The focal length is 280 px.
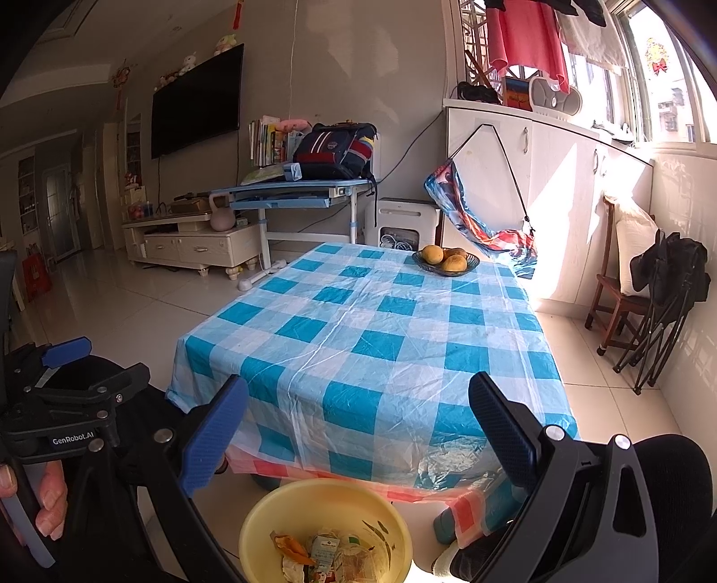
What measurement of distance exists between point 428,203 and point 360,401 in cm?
121.3

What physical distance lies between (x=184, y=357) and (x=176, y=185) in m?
2.380

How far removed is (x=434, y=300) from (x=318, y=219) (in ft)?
4.363

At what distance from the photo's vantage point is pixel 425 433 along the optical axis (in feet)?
0.760

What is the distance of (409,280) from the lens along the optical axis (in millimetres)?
524

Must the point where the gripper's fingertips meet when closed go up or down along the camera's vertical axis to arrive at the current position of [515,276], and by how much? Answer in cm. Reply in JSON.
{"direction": "up", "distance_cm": 9.1}

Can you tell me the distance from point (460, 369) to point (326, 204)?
0.979 m

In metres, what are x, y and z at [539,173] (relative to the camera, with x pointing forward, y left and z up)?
(0.957, -0.819, 0.576)

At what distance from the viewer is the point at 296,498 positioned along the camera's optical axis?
1.052 ft

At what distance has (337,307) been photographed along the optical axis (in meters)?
0.424

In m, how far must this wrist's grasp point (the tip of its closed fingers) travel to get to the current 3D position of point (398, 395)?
0.142

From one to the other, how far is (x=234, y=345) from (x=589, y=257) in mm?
1521

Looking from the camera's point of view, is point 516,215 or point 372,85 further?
point 372,85

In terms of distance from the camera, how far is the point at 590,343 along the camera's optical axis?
98.9 centimetres

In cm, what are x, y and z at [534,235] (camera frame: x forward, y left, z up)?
(107.0, -81.8, 30.3)

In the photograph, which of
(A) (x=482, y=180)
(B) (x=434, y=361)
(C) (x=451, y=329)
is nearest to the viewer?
(B) (x=434, y=361)

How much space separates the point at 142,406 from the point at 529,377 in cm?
53.8

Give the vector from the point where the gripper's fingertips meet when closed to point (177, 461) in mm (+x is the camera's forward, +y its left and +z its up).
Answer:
(-71, 55, -11)

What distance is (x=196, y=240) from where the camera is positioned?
1.562 metres

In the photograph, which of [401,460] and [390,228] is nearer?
[401,460]

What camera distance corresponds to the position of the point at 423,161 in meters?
1.322

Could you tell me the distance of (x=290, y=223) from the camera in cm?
169.6

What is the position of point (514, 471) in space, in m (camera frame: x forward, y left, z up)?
(0.065, -0.050, -0.054)

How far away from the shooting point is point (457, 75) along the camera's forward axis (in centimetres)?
110.4

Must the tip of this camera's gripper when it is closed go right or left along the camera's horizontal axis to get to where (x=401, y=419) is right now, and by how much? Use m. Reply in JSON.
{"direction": "right", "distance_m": 0.038}

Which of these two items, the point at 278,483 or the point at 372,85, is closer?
the point at 278,483

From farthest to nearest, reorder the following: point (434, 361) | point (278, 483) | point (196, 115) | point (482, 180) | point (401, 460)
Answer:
1. point (196, 115)
2. point (482, 180)
3. point (278, 483)
4. point (434, 361)
5. point (401, 460)
